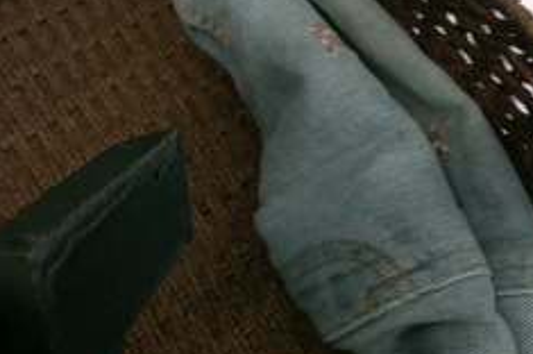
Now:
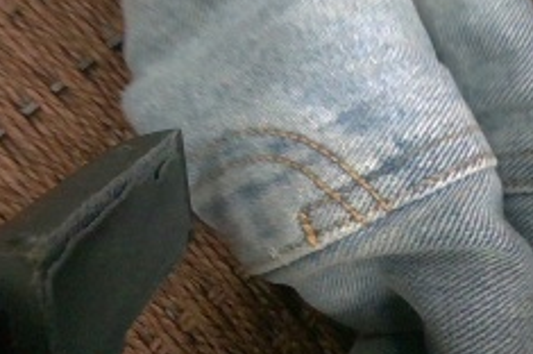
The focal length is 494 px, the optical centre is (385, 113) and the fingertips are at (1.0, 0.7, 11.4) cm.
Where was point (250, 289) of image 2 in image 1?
out of view
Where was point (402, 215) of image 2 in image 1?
[427, 297]
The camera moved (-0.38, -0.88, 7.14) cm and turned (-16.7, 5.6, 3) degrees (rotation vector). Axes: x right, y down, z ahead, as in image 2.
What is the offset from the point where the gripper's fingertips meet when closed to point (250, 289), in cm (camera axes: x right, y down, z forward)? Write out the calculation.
Same point in image 1: out of view, so can't triangulate
Depth ≈ 15.9 cm
Right of the camera = (x − centre x) × depth / focal length = (250 − 385) × 15.9 / 494 = -4.3 cm
Down from the camera = (y − centre y) × depth / focal length = (289 − 113) × 15.9 / 494 = 5.7 cm
From the fingertips = (right, down, depth) − fingertips = (-4.3, 5.7, 15.9) − (1.0, 0.7, 11.4) = (-5.3, 5.0, 4.5) cm
Between the fingers? no
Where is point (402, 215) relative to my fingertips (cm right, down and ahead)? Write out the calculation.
Same point in image 1: (427, 297)
Lens distortion: small
Corrected for the turn = (427, 297) rotated by (16.7, -5.6, -3) degrees = (383, 144)
Parallax in y = 144 − 215 = -71 px
Pixels from centre = 144 − 113 = 31 px
Depth = (focal length × move down − pixels from centre × move ahead) / parallax = (494 × (-0.88) − 31 × 7.14) / (-71) = (-434.72 − 221.34) / (-71) = -656.06 / (-71) = 9.2 cm
Right of the camera = (x − centre x) × depth / focal length = (402 − 385) × 9.2 / 494 = 0.3 cm
Down from the camera = (y − centre y) × depth / focal length = (215 − 113) × 9.2 / 494 = 1.9 cm
From the fingertips = (right, down, depth) − fingertips = (0.3, 1.9, 9.2) − (1.0, 0.7, 11.4) = (-0.7, 1.2, -2.2) cm
Between the fingers? yes
